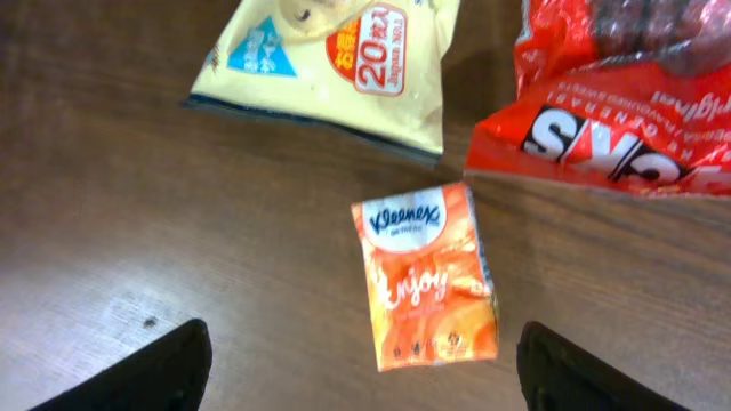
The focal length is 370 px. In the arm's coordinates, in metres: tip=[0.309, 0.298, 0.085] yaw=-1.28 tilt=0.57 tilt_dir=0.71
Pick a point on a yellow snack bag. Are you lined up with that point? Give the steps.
Yellow snack bag: at (321, 62)
Going straight down, the gripper lands at: (399, 300)
Gap right in the picture ~ -0.030 m
Gap up in the picture ~ 0.099 m
Picture right, in the arm's axes = (cos(yaw), sin(yaw)) = (cos(-1.28), sin(-1.28)) = (0.287, -0.958)
Picture up, in the arm's axes = (-sin(yaw), cos(yaw)) = (0.958, 0.287)
Move = gap right * picture right + gap up * picture up = -0.030 * (0.287, -0.958) + 0.099 * (0.958, 0.287) = (0.086, 0.057) m
New position = tip + move = (0.309, 0.298) + (0.086, 0.057) = (0.395, 0.355) m
Length of the move = sqrt(0.086**2 + 0.057**2) = 0.103 m
Lined up (within 0.02 m)? 0.103 >= 0.02, so no
